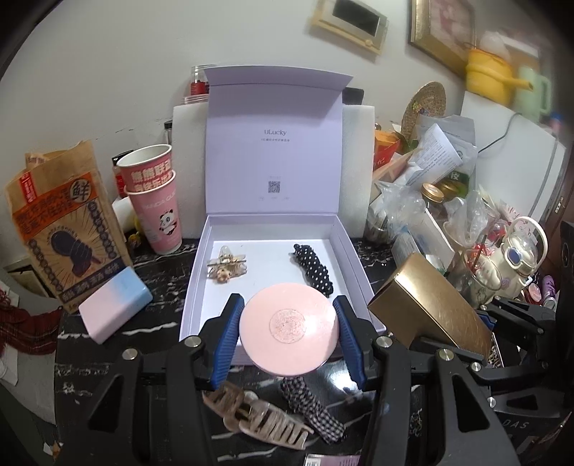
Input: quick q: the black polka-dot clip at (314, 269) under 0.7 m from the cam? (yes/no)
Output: Yes.
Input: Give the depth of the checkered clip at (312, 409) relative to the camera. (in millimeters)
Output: 169 mm.
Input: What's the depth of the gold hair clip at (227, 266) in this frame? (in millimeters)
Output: 317 mm.
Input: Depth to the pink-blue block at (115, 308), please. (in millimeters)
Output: 223 mm.
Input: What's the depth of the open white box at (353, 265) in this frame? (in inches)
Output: 12.2 in.
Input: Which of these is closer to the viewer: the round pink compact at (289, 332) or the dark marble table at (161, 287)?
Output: The round pink compact.
